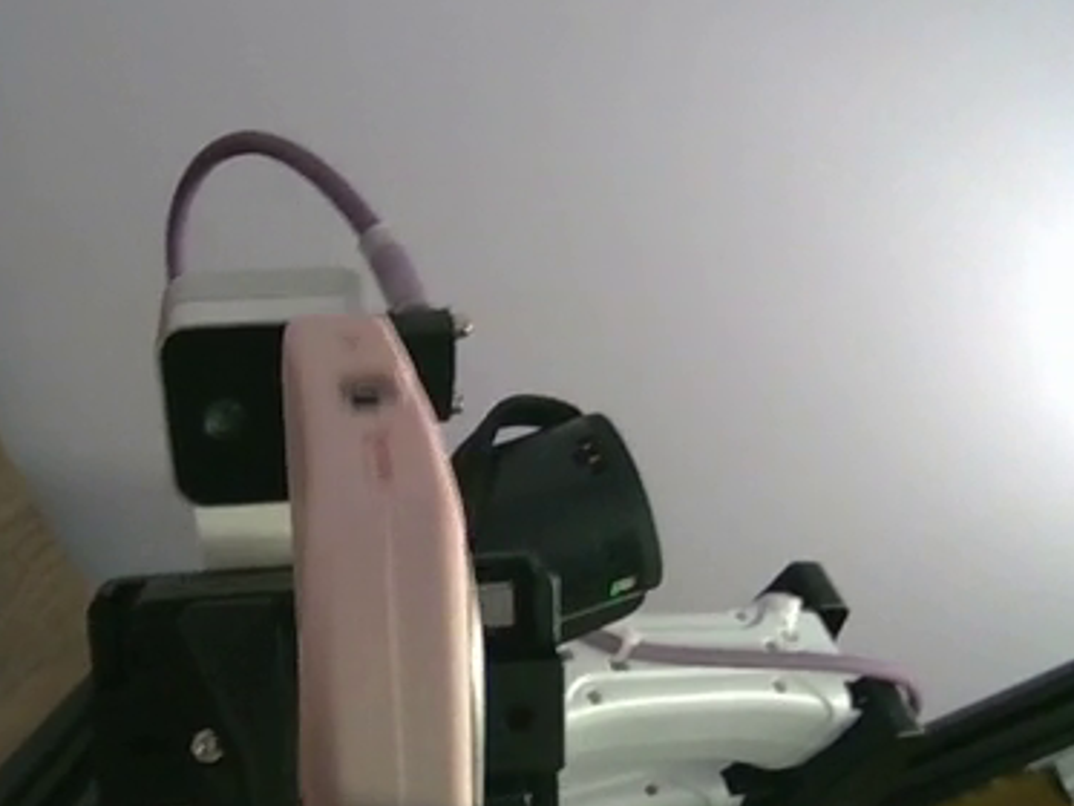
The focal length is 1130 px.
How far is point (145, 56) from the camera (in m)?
0.749
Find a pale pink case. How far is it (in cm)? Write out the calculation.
Pixel: (390, 646)
Edges: (300, 744), (478, 737)
Apparent span = √((478 − 300)² + (744 − 737)²) = 178 px
Physical span ≈ 1.3 cm
Depth = focal length × physical span ÷ apparent span = 1130 × 1.3 ÷ 178 = 8.3 cm
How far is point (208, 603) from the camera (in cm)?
22.4
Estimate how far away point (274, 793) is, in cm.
18.3
